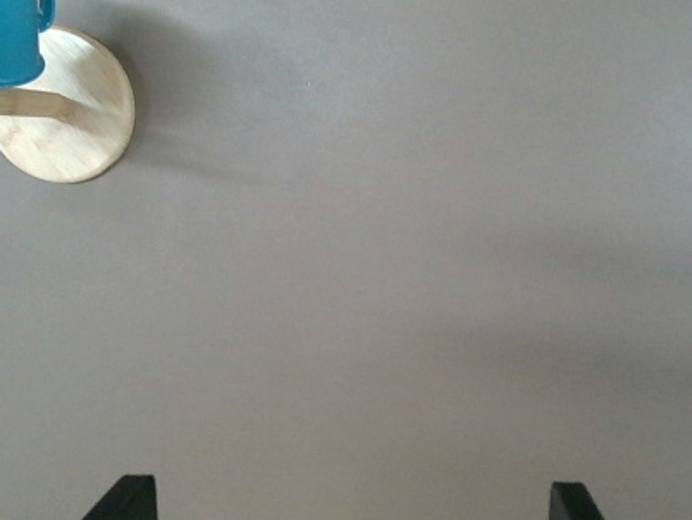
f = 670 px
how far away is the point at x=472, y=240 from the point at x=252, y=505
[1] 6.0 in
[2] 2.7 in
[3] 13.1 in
[3]
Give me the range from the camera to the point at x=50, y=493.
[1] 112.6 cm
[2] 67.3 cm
[2]
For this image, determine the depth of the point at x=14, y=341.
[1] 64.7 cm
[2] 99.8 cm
[1]
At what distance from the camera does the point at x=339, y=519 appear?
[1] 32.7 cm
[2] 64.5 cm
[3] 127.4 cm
[2]
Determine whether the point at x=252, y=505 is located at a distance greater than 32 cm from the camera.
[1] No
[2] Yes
[2]
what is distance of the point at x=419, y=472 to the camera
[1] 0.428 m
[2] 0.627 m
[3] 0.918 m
[2]
